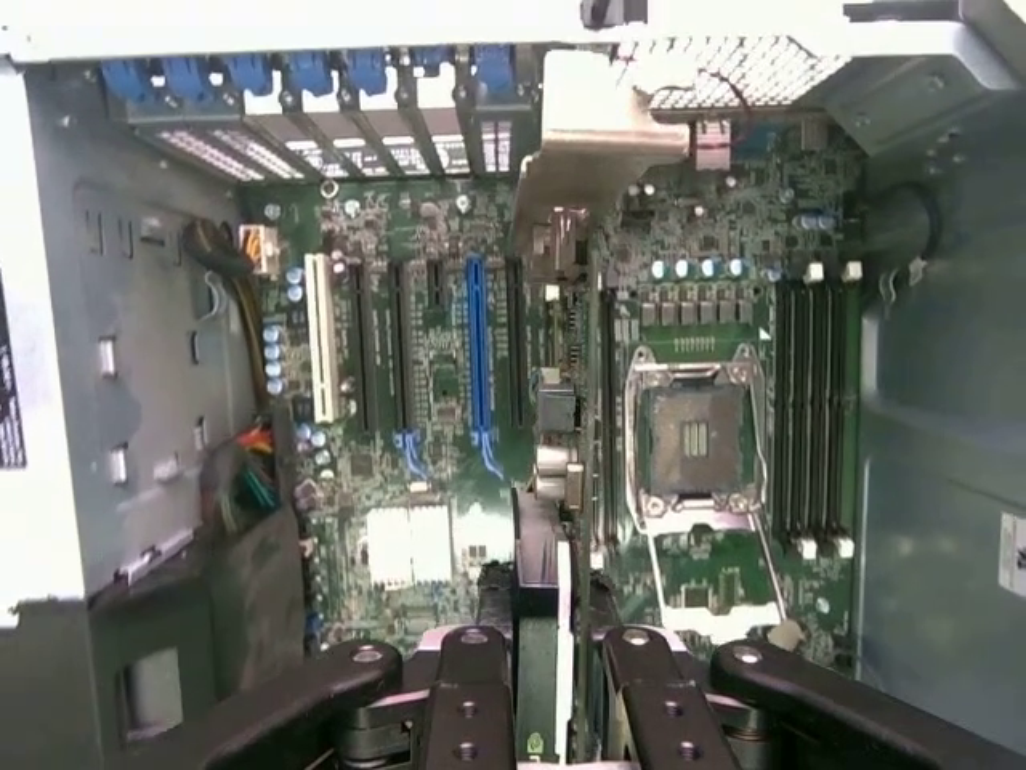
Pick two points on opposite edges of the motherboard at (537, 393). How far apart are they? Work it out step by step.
Physical span ~ 31.5 cm
Edge pixels: (269, 391), (854, 397)
Span in the image = sqrt((854 - 269)**2 + (397 - 391)**2) = 585 px
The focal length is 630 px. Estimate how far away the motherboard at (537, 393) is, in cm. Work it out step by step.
Depth = focal length * physical span / span in the image = 630 * 31.5 / 585 = 33.9 cm
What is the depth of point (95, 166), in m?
0.215
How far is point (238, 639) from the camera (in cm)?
25.4
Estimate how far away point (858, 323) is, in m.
0.338
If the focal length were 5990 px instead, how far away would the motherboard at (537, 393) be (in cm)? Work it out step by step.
Depth = focal length * physical span / span in the image = 5990 * 31.5 / 585 = 322.5 cm
